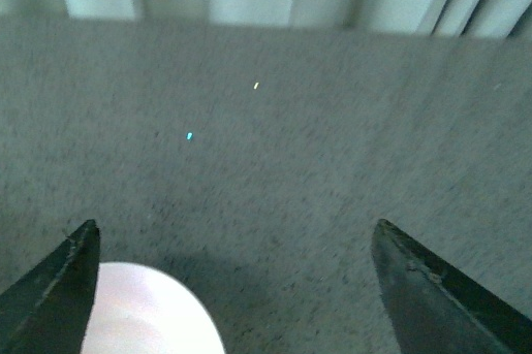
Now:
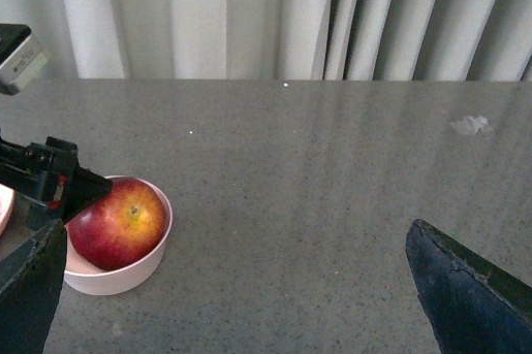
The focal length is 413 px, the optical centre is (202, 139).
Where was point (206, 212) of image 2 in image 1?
[280, 314]
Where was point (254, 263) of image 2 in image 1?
out of view
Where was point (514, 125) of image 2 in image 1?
out of view
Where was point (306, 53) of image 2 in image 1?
out of view
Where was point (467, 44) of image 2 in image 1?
out of view
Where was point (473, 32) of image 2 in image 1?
out of view
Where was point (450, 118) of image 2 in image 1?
out of view
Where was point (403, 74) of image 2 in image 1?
out of view
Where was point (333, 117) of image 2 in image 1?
[457, 107]
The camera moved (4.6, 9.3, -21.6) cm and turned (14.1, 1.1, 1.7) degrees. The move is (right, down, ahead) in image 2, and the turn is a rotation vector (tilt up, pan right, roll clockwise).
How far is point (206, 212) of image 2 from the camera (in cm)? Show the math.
Match in image 1: (280, 314)
Lens distortion: small
Corrected for the turn = (280, 314) rotated by (-14.1, -1.1, -1.7) degrees = (291, 447)
Parallax in y = 447 - 212 = 235 px
Pixels from centre = 447 - 139 = 308 px
Depth = (focal length · move down - pixels from centre · move ahead) / parallax = (413 · 9.3 - 308 · (-21.6)) / 235 = (3840.9 - (-6652.8)) / 235 = 10493.7 / 235 = 44.7 cm
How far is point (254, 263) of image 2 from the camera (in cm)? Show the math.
Match in image 1: out of view, so can't triangulate
Depth by eye ≈ 38.5 cm
